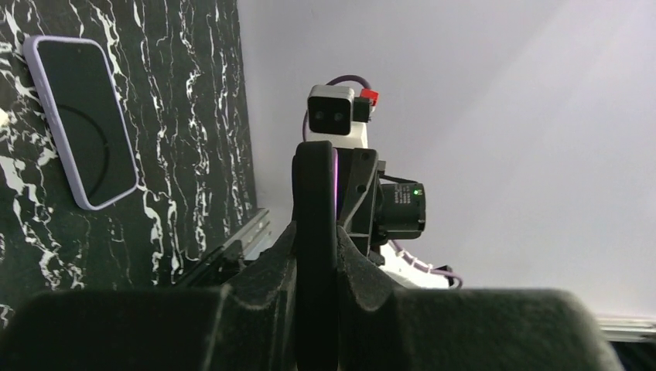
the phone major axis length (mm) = 151
